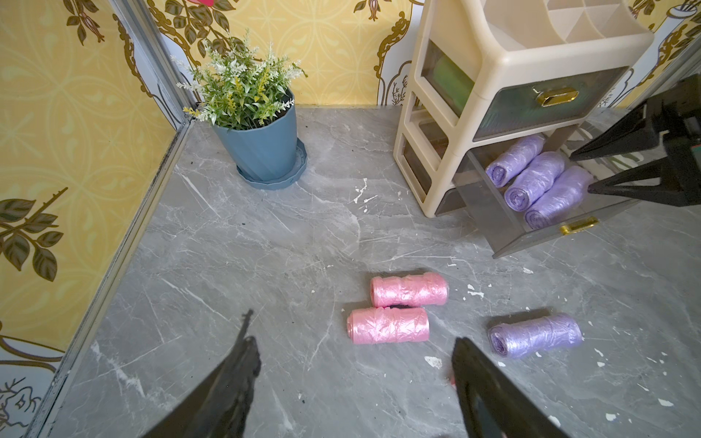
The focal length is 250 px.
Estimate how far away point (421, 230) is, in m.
0.416
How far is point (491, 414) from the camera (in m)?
0.071
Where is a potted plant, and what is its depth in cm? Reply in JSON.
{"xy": [242, 85], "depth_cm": 31.8}
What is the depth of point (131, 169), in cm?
45.0
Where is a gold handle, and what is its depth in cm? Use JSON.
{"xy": [558, 96], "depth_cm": 27.4}
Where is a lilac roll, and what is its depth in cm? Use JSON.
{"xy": [534, 181], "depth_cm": 31.5}
